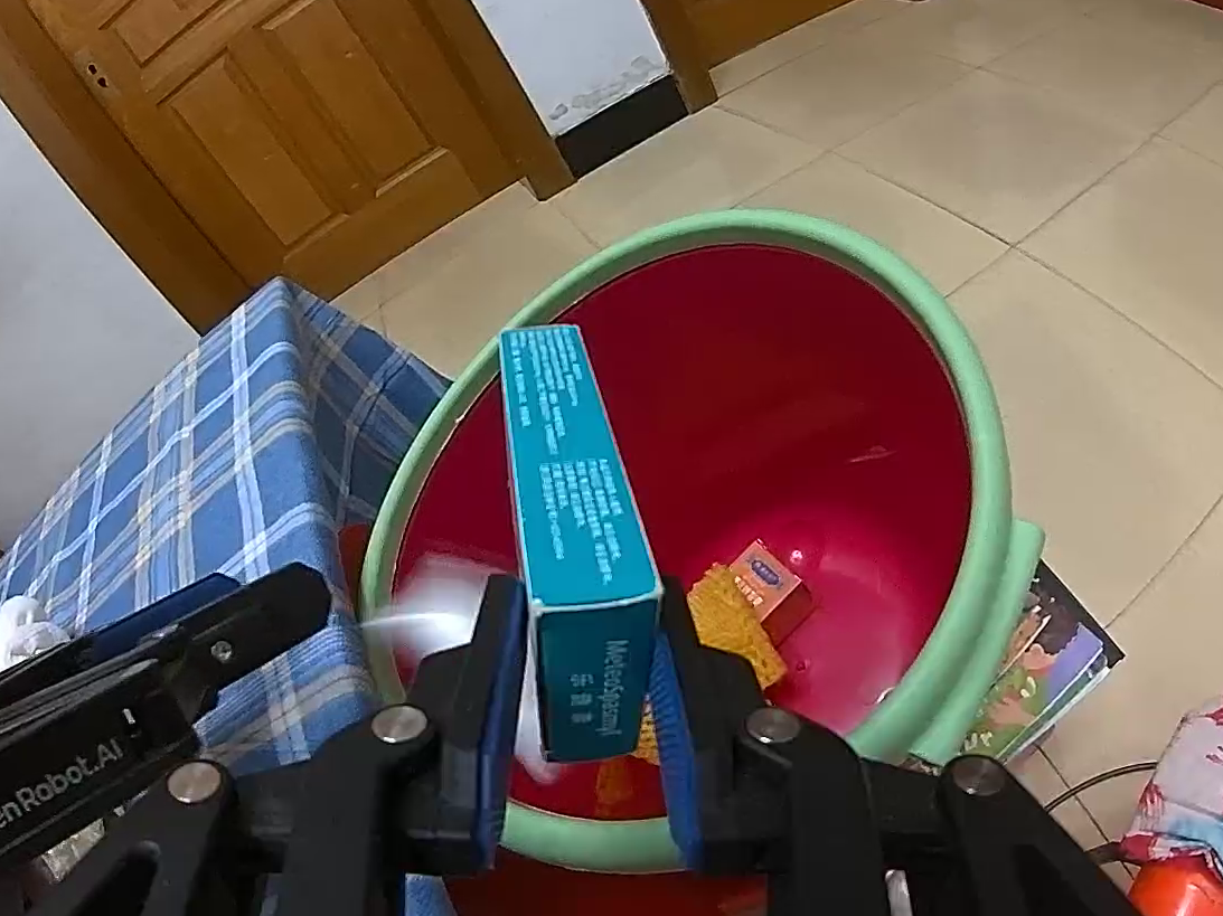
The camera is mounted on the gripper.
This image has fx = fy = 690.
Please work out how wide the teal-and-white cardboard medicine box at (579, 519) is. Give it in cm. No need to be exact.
About 2 cm across.

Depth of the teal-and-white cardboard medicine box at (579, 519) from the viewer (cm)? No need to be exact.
Roughly 11 cm from the viewpoint.

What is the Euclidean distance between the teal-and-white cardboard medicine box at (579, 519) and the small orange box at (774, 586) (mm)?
Best guess: 316 mm.

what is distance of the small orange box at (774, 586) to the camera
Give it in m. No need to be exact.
Approximately 0.39 m.

